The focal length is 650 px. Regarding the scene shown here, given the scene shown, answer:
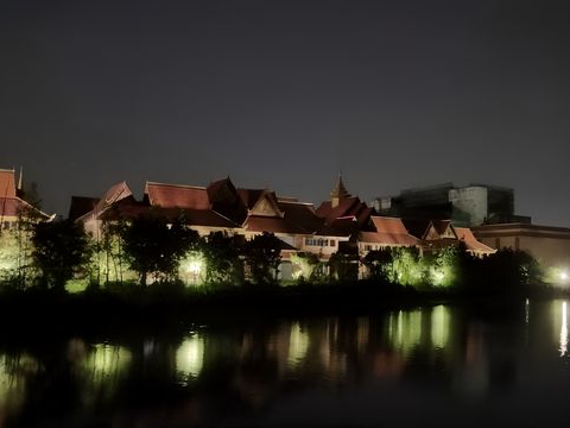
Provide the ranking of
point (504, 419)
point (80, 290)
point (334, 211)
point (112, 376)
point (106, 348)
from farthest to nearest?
point (334, 211), point (80, 290), point (106, 348), point (112, 376), point (504, 419)

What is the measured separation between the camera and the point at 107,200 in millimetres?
47708

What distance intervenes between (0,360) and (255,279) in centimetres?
1969

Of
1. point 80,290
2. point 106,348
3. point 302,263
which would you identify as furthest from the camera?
point 302,263

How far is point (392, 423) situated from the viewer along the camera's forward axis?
1665 centimetres

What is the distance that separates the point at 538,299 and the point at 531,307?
34.2ft

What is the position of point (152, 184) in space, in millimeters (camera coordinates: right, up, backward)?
(-9449, 2079, -47214)

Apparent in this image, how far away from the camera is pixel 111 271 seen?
3874 cm

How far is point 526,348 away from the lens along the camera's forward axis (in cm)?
2943

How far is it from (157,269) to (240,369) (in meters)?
15.5

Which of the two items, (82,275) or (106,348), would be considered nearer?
(106,348)

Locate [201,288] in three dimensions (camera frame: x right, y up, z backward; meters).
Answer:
(-4.77, -4.25, -37.60)

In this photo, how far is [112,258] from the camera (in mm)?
37529

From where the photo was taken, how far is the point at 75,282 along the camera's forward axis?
1429 inches

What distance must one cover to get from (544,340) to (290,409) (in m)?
19.5

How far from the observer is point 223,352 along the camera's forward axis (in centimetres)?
2600

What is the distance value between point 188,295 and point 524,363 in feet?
59.5

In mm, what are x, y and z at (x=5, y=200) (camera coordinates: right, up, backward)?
(-16957, 828, -40584)

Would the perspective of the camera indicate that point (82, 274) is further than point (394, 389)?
Yes

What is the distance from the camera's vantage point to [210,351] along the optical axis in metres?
26.2

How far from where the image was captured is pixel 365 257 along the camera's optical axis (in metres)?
50.8

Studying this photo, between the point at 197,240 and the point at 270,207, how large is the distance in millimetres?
11647

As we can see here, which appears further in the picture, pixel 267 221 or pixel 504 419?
pixel 267 221
